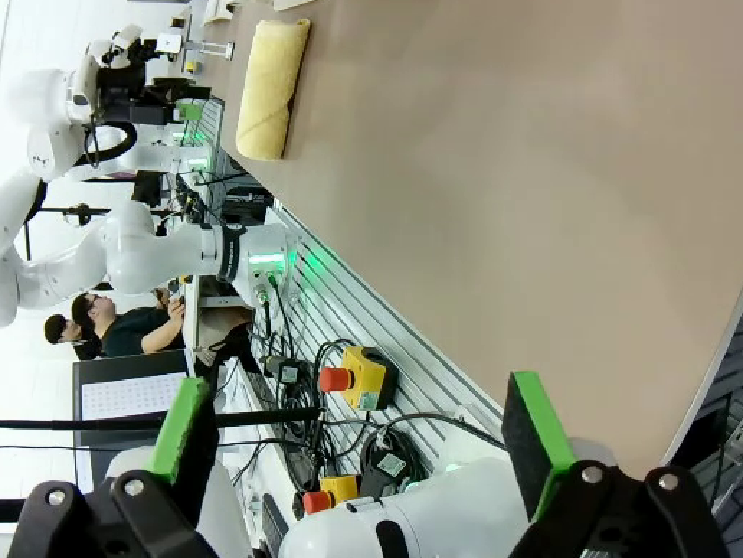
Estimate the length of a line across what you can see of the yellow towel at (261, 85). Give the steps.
True size: about 7.7 cm
Endpoints: (244, 82), (294, 93)
Size in the image = sqrt((294 - 244)^2 + (93 - 82)^2) = 51 px
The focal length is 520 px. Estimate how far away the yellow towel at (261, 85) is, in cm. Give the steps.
Distance = focal length * true size / size in the image = 520 * 7.7 / 51 = 78.5 cm
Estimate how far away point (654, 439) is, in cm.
24.9
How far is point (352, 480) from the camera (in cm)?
79.9
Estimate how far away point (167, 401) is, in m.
1.341
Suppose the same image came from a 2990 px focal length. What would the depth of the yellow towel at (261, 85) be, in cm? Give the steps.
Distance = focal length * true size / size in the image = 2990 * 7.7 / 51 = 451.4 cm
